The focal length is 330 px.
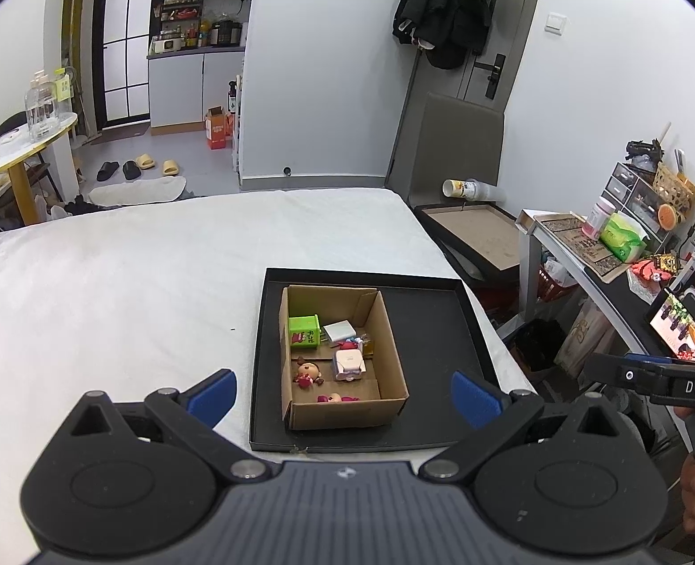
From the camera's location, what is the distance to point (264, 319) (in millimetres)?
568

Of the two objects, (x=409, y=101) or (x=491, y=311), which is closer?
(x=491, y=311)

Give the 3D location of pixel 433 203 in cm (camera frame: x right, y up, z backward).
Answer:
(30.2, 28.1, -111.9)

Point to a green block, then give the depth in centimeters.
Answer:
[303, 332], 49.6 centimeters

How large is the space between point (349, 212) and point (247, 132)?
113.8 centimetres

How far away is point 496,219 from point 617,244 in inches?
23.24

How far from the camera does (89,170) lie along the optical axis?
1789mm

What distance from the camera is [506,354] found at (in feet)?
1.942

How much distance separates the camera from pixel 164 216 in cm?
76.5

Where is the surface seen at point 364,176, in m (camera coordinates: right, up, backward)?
(0.110, 0.673, -2.016)

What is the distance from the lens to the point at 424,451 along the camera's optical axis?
434mm

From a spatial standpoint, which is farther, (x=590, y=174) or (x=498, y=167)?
(x=498, y=167)

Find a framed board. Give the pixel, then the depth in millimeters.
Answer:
(478,232), 986 millimeters

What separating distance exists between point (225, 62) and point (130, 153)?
41.83 inches

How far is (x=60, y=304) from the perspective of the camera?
0.493m

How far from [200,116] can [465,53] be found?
2208 mm

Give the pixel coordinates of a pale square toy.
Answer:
[348,365]

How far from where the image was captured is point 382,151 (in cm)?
191.5

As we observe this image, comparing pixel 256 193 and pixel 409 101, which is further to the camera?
pixel 409 101

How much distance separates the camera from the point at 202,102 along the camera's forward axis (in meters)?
2.311

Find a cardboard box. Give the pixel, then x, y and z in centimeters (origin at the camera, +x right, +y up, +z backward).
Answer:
(389, 352), at (6.1, -10.0, -46.8)

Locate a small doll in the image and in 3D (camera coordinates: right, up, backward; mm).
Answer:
(307, 374), at (-58, -132, -463)

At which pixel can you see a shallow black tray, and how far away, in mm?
(438, 334), 610 mm
